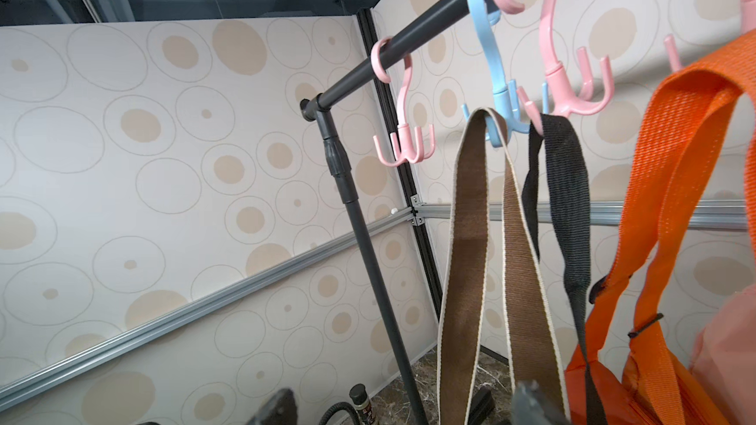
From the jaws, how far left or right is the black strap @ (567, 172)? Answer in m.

right 0.106

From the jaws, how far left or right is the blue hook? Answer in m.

right 0.076

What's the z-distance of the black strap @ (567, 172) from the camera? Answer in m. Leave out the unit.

0.192

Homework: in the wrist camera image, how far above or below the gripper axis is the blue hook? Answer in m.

up 0.073

